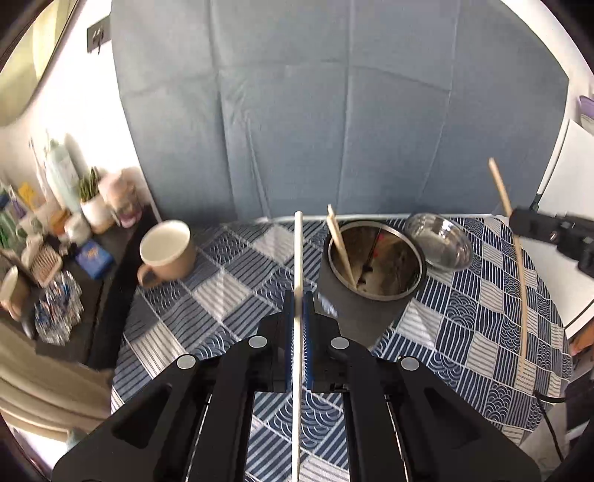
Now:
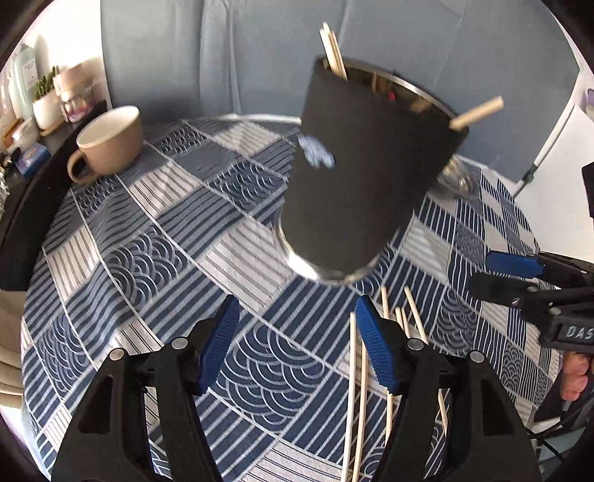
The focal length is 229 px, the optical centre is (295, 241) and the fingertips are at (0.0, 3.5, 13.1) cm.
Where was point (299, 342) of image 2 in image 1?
[325, 398]
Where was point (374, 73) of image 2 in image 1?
[367, 226]
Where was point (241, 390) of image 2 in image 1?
[289, 427]
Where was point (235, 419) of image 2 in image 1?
[285, 444]
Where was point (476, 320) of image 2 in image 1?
[460, 371]
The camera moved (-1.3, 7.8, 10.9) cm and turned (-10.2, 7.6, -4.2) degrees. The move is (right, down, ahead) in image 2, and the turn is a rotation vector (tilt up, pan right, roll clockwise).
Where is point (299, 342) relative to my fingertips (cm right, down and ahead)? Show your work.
Same point in image 1: (325, 398)
Lens distortion: too large to triangulate
Depth by eye ~ 17.2 cm
Right of the camera ~ 0.3 cm
Down from the camera ~ 8.2 cm
From the fingertips = (right, down, depth) - fingertips = (0.3, 8.2, 17.2) - (0.0, 3.5, 13.1) = (0.3, 4.7, 4.1) cm
Would the fingertips close on that exact spot? no
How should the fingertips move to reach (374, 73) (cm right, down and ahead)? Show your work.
Same point in image 1: (367, 226)
Lens distortion: too large to triangulate
Depth by eye ~ 13.8 cm
Right of the camera ~ 6.3 cm
Down from the camera ~ -13.3 cm
From the fingertips = (right, down, depth) - fingertips = (6.3, -13.3, 13.8) - (0.0, 3.5, 13.1) = (6.3, -16.8, 0.7) cm
Would the fingertips close on that exact spot? no
